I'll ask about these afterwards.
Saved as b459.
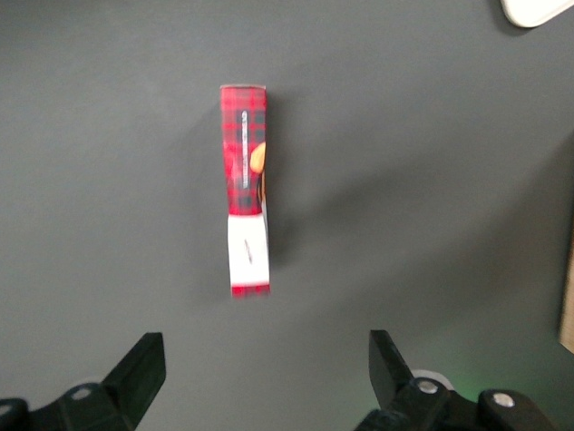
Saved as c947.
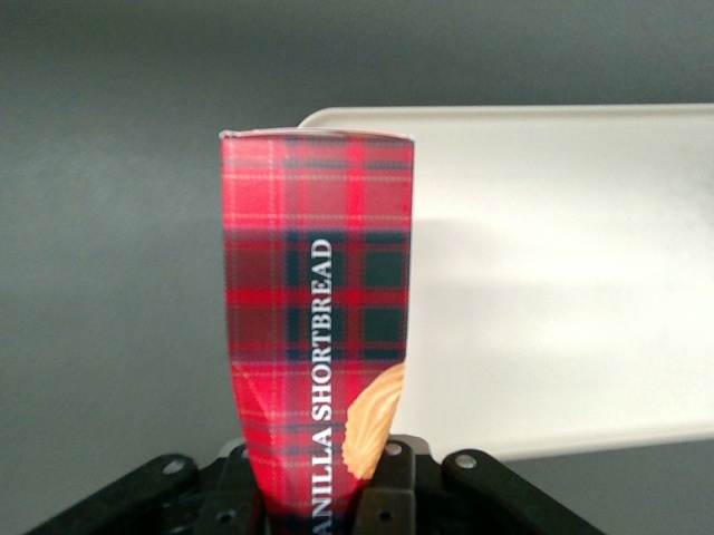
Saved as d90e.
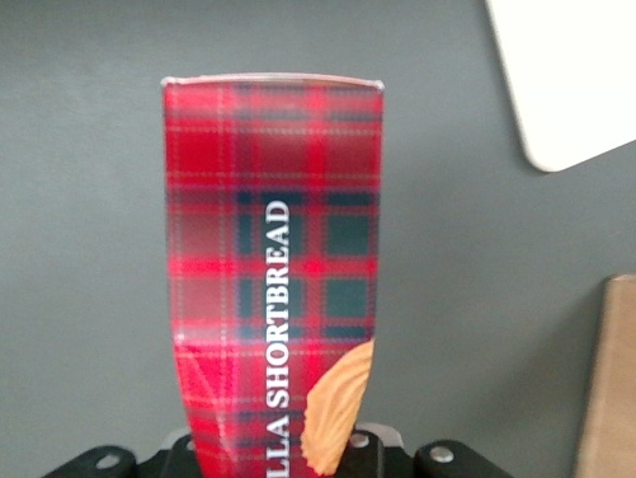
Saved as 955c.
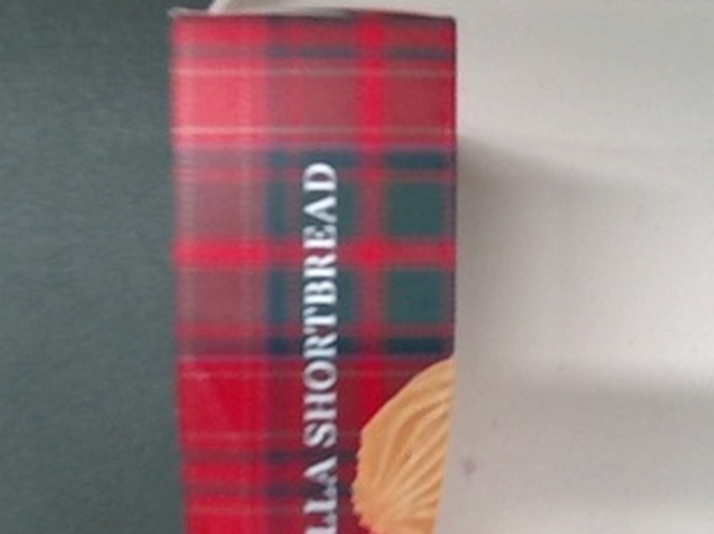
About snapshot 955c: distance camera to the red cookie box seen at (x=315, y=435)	125 millimetres
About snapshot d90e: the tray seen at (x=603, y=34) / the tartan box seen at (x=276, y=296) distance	546 millimetres
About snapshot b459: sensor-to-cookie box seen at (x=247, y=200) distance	338 millimetres
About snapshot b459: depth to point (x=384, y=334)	135 millimetres
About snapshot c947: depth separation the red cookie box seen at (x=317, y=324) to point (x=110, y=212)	197 millimetres
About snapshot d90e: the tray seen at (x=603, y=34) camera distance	492 millimetres
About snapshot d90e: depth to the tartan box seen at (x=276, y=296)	88 millimetres
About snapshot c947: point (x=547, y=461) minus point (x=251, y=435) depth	249 millimetres
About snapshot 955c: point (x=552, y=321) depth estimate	225 millimetres
